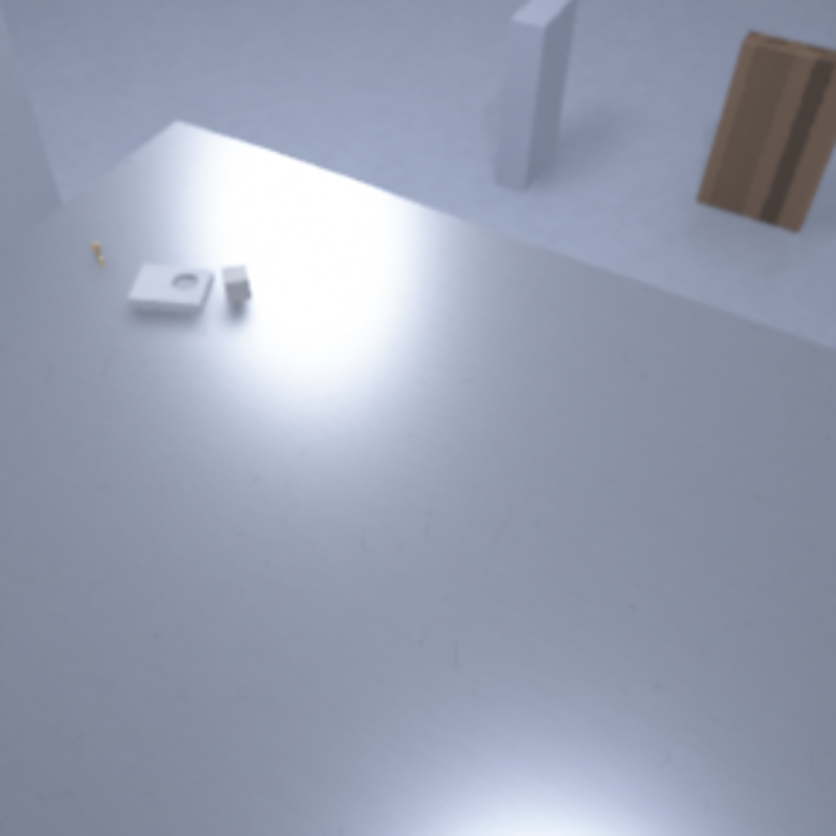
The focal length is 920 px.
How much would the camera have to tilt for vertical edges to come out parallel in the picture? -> 50 deg.
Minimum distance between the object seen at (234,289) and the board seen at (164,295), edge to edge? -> 1 centimeter.
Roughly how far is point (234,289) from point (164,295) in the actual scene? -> 7 centimeters.
